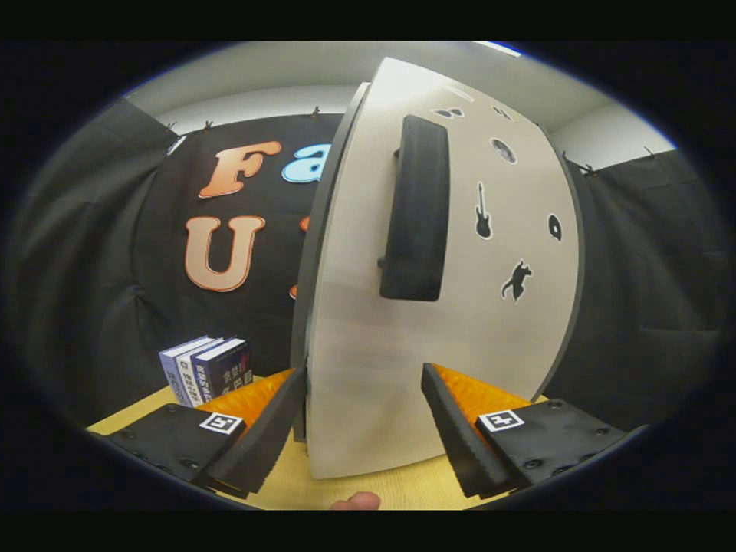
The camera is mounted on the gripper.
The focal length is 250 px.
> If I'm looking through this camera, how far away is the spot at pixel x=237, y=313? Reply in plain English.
The spot at pixel x=237, y=313 sits 74.3 cm from the camera.
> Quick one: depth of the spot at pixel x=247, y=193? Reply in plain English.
The spot at pixel x=247, y=193 appears at a camera distance of 75.6 cm.
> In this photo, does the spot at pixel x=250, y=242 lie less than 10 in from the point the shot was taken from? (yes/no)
no
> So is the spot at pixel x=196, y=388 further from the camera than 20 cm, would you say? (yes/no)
yes
